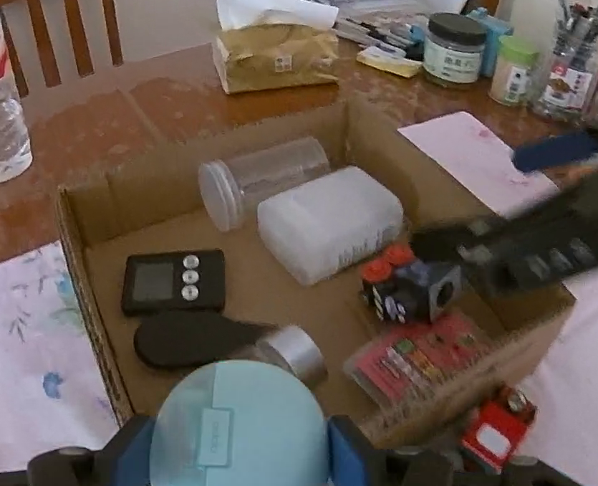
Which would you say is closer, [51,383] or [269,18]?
[51,383]

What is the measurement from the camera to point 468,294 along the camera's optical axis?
0.358 metres

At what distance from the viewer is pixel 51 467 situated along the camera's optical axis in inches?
3.34

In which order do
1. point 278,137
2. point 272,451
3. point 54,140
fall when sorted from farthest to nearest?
point 54,140 → point 278,137 → point 272,451

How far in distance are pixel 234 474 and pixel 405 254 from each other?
236 millimetres

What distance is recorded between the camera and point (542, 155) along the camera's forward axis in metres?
0.278

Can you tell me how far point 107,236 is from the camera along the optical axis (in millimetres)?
384

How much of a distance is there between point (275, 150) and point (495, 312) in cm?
19.5

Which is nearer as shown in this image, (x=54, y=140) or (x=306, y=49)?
(x=54, y=140)

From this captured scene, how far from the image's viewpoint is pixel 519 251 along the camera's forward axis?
16.7 centimetres

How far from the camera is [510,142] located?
1.773 feet

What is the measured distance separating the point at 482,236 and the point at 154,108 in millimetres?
453

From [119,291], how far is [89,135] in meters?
0.240

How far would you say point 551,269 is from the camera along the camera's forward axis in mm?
163

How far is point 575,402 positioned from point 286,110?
39.9cm

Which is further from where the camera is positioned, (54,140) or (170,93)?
(170,93)

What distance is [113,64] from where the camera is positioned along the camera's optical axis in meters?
1.176

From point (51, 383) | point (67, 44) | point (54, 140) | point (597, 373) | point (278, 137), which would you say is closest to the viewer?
point (51, 383)

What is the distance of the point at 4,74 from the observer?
408mm

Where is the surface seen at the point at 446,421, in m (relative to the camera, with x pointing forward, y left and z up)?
(0.280, -0.085, -0.098)

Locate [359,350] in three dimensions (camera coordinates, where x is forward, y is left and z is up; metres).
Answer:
(0.324, -0.038, -0.065)

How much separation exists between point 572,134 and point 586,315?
6.94 inches

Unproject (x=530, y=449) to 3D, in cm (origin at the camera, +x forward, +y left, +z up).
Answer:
(29.2, -14.7, -12.3)
